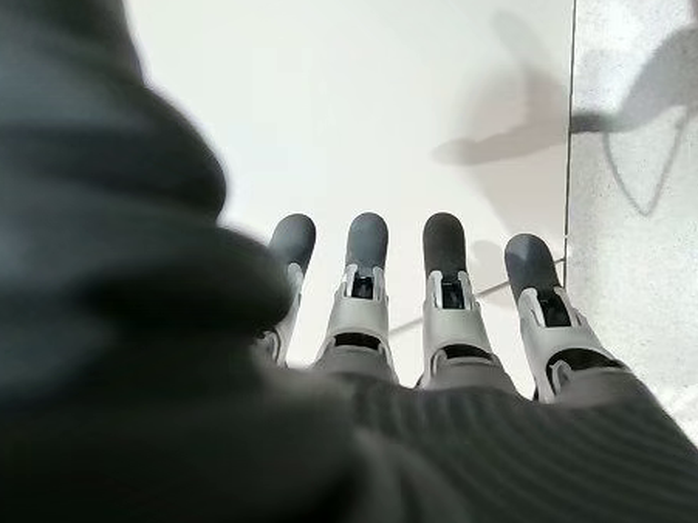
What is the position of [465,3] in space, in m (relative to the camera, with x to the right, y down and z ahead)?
(0.073, -0.163, 0.276)

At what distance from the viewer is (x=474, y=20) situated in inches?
11.32

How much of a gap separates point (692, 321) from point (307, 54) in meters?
0.49

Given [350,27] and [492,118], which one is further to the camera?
[492,118]

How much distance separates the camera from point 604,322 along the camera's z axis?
0.52 metres

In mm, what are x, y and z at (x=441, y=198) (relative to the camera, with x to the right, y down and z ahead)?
(57, -39, 277)

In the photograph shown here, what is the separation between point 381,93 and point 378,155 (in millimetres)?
31

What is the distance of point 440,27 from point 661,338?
423 millimetres

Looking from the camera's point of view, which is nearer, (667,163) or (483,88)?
(483,88)

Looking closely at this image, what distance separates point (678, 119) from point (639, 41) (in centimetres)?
9.3

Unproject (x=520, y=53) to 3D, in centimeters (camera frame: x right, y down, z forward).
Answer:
(13.6, -16.5, 34.7)

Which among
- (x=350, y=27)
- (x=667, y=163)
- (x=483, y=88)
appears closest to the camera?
(x=350, y=27)

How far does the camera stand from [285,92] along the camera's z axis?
177 millimetres

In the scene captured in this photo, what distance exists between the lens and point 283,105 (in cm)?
17.7

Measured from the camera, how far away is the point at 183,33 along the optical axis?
0.469ft

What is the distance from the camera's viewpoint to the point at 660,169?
1.525 feet

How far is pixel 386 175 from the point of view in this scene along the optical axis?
0.761 feet

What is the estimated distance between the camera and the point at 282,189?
18.1cm

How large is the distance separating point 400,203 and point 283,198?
81 mm

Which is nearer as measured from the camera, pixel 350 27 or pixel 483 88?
pixel 350 27

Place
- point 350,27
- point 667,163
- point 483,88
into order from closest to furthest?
point 350,27 → point 483,88 → point 667,163

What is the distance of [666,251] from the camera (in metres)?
0.47

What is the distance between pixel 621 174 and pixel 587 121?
0.07m
